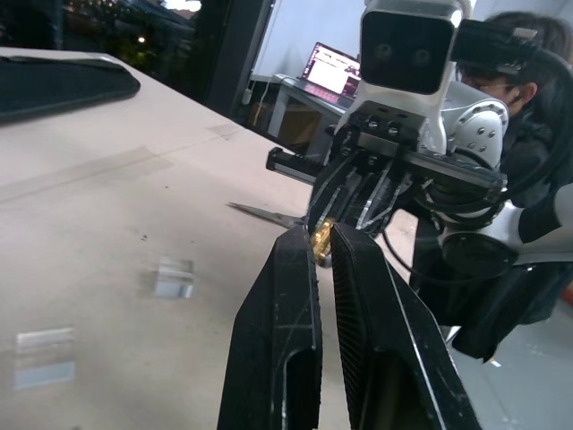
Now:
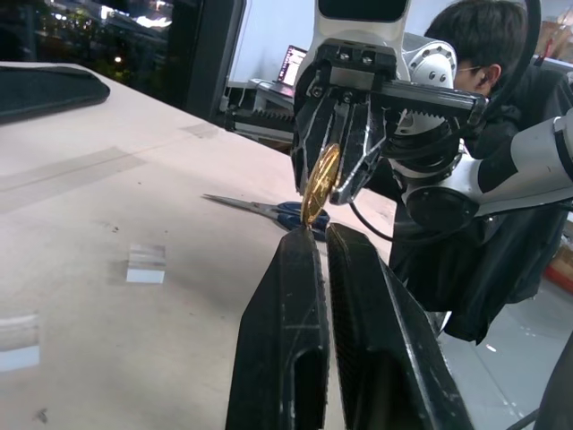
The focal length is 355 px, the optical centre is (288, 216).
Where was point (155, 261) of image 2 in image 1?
[183, 276]
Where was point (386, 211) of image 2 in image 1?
[406, 228]
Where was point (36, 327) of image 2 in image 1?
[71, 341]
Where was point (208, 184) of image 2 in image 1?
[233, 191]
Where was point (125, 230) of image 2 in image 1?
[153, 239]
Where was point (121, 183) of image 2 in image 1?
[149, 186]
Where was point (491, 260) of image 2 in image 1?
[507, 280]
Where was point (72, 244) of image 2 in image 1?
[103, 251]
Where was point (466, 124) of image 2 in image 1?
moved
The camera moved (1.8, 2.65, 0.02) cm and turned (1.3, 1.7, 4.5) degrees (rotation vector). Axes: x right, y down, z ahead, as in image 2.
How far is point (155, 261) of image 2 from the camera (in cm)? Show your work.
In image 1: (183, 276)
Lens distortion: small
Without the rotation = (183, 276) rotated by (-1.3, -1.7, -4.5) degrees = (176, 293)
Disparity in y = 293 - 261 = 32 px
Pixels from centre = 293 - 216 = 77 px
Depth = (focal length * move down - pixels from centre * move ahead) / disparity = (355 * 2.65 - 77 * 0.02) / 32 = (940.75 - 1.54) / 32 = 939.21 / 32 = 29.4 cm
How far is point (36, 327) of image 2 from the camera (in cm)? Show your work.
In image 1: (71, 341)
Lens distortion: too large to triangulate
Depth by eye: about 21.9 cm
